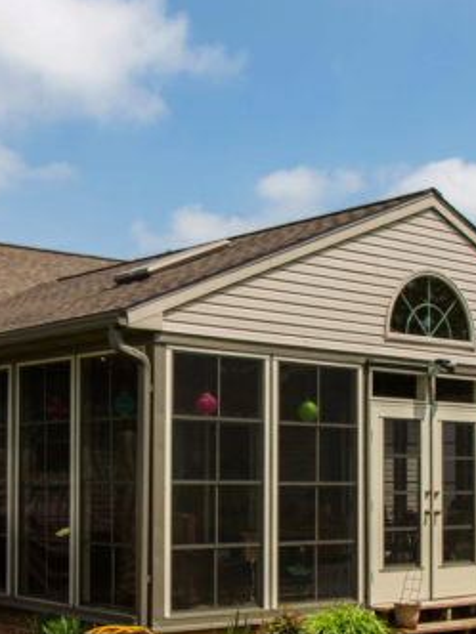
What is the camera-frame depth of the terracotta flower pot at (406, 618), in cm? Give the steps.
Opposite edges: (393, 614), (420, 614)
True size across the view: about 25.3 cm
Size in pixels = 420 - 393 = 27 px
Focal length: about 1120 px
Depth = focal length * true size / size in pixels = 1120 * 25.3 / 27 = 1049.5 cm
